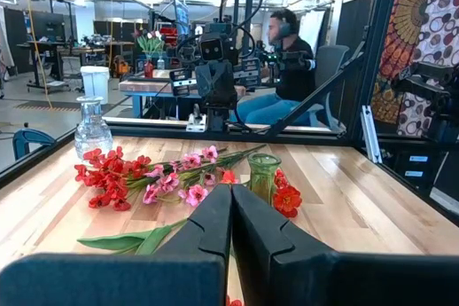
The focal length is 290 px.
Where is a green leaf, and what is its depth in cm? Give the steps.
Location: (119, 242)
Opposite edges: (87, 246), (146, 239)
Size in the image = sqrt((146 - 87)**2 + (246 - 239)**2) = 59 px
Actual size ~ 6.9 cm
Depth = focal length * actual size / size in the image = 290 * 6.9 / 59 = 33.9 cm
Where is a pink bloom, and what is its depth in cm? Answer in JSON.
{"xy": [198, 192], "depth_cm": 45.7}
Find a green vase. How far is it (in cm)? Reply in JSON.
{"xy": [264, 163], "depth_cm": 30.6}
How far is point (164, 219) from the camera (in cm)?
41.9
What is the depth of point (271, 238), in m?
0.07
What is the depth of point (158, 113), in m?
1.93
